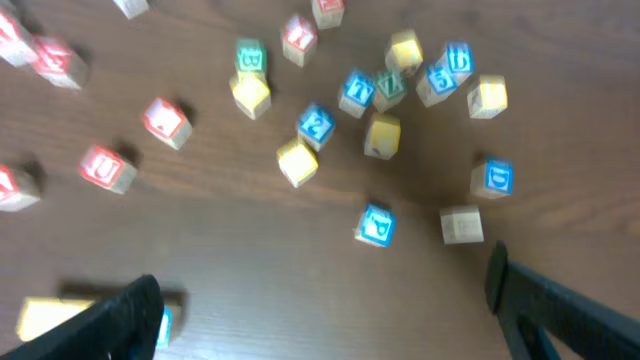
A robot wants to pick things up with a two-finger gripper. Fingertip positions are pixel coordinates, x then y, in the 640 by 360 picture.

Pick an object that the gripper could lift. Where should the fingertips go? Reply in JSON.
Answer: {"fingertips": [[103, 212], [126, 137]]}

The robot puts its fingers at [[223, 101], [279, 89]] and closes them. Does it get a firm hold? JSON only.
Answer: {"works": true}

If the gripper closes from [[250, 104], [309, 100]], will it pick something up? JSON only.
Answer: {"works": false, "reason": "finger_hits_object"}

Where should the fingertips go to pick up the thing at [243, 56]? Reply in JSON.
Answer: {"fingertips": [[226, 89], [276, 85]]}

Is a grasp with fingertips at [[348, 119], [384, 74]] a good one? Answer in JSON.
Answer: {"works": true}

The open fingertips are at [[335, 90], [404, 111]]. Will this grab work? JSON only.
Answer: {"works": true}

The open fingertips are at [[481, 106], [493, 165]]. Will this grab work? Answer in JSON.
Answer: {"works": false, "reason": "finger_hits_object"}

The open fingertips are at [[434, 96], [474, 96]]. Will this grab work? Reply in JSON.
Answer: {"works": false, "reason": "finger_hits_object"}

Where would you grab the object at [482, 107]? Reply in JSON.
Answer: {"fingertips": [[480, 75], [489, 131]]}

